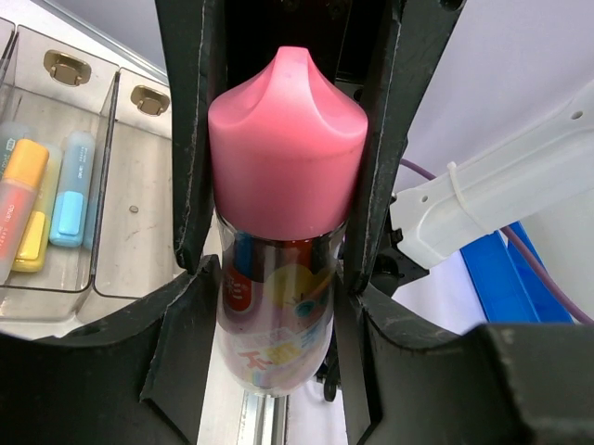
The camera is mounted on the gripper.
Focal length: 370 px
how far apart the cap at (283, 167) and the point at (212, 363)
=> 11.1 inches
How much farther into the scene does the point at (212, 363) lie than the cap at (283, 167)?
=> 9.3 inches
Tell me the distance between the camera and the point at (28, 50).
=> 12.5 inches
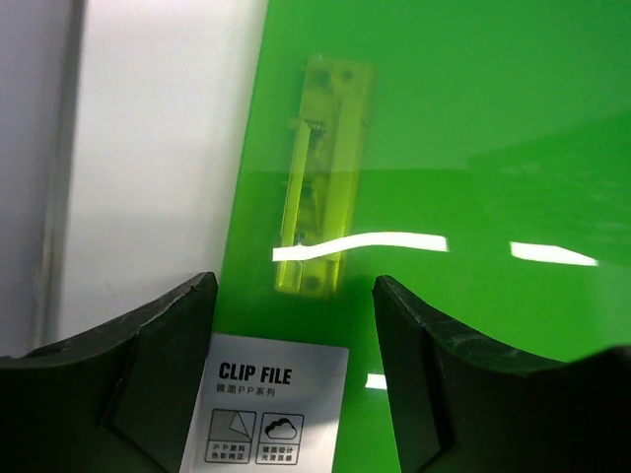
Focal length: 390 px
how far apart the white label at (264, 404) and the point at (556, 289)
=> 5.2 inches
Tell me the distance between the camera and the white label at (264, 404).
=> 5.5 inches
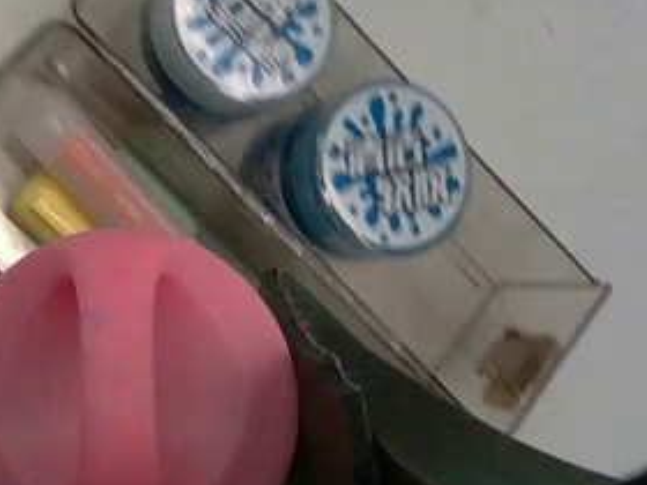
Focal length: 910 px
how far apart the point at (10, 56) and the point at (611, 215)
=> 11.6 inches
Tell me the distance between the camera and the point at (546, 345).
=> 15.3 inches
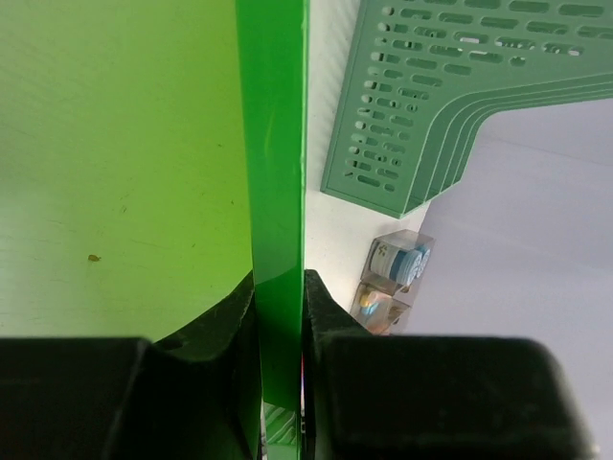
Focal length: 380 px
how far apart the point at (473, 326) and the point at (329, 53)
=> 33.1 inches
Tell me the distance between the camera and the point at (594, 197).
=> 34.5 inches
